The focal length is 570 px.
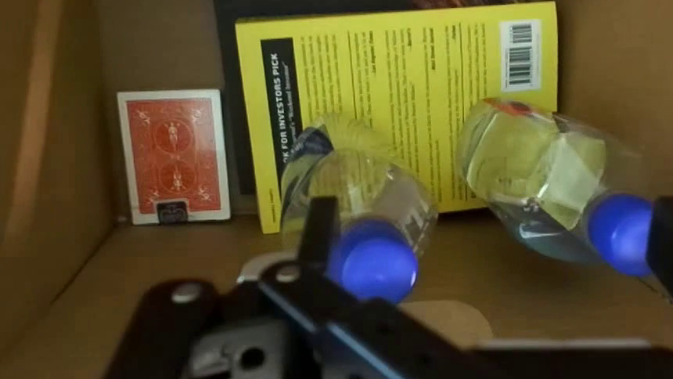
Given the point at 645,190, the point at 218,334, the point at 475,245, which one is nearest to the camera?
the point at 218,334

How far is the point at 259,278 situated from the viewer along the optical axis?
0.385 ft

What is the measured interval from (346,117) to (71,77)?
0.526 feet

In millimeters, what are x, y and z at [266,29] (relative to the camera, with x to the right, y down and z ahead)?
(-43, -99, 356)

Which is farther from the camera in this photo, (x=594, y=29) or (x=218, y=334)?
(x=594, y=29)

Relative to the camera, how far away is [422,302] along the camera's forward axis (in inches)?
10.27

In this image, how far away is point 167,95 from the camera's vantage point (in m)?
0.387

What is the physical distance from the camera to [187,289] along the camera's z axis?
11.1 cm

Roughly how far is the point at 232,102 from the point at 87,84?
0.287ft

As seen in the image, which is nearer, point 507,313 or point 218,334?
point 218,334

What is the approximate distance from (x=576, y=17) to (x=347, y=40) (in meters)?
0.150

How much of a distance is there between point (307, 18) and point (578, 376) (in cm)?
31.1

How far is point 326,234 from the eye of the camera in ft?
0.441

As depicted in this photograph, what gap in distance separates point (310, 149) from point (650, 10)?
0.196 meters

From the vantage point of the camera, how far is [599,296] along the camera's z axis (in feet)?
0.925

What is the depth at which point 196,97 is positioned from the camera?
1.274 ft

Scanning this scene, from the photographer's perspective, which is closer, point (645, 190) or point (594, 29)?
point (645, 190)

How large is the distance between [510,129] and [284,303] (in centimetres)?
22.5

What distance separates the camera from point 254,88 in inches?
14.36

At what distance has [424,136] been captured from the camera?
38.1 centimetres

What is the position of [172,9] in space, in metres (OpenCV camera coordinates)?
(-0.107, -0.119, 0.387)

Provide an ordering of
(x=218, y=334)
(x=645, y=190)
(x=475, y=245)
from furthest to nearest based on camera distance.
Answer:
(x=475, y=245) > (x=645, y=190) > (x=218, y=334)

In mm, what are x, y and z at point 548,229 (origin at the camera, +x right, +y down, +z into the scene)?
(99, 19, 260)
